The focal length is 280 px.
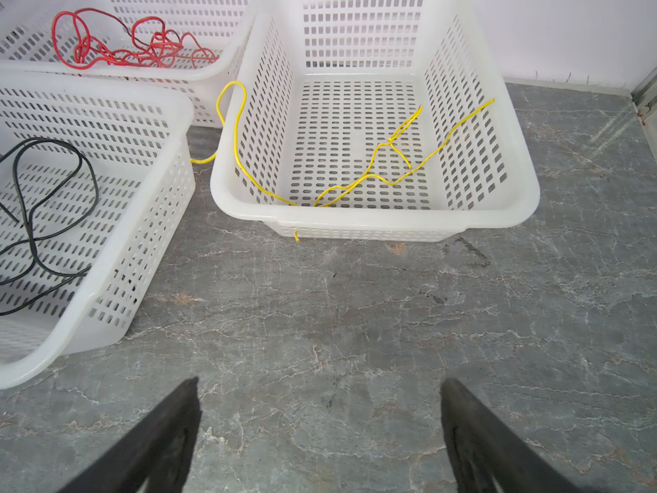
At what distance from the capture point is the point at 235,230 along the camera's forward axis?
327 mm

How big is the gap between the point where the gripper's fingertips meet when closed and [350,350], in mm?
182

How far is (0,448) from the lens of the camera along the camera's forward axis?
0.239 metres

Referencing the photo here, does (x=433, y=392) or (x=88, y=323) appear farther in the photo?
(x=433, y=392)

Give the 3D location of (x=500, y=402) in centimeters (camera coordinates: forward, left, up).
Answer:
(25.3, -15.1, -12.8)

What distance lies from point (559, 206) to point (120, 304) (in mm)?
480

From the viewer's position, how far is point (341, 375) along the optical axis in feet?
0.858

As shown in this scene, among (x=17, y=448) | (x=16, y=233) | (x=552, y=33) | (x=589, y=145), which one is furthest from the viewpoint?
(x=552, y=33)

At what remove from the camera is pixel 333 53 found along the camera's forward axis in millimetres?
412

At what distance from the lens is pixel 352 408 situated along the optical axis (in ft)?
0.821

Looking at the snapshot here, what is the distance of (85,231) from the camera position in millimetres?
323

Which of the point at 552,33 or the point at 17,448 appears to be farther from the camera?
the point at 552,33

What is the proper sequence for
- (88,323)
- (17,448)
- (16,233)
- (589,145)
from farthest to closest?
(589,145) > (16,233) > (17,448) > (88,323)

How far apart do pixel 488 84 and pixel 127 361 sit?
439mm

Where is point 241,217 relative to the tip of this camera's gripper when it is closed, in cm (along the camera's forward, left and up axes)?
(11.6, 6.3, 6.9)

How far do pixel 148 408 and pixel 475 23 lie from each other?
0.509 meters

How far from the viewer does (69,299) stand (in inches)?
11.37

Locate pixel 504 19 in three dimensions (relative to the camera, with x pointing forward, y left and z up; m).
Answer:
(0.402, -0.256, 0.311)

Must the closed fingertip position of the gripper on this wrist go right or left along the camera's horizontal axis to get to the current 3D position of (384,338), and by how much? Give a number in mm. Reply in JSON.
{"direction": "right", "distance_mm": 59}

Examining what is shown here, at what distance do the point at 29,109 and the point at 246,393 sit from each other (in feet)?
1.329

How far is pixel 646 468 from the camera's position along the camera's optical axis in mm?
233

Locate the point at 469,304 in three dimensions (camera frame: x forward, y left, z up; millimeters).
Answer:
(288, -142, -55)

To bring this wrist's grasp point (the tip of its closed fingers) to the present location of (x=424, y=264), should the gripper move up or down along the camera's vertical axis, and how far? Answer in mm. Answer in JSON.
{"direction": "up", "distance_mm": 29}

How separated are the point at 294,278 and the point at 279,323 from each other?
0.155 feet

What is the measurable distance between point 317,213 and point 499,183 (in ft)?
0.548

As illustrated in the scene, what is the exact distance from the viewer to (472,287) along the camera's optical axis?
0.296 meters
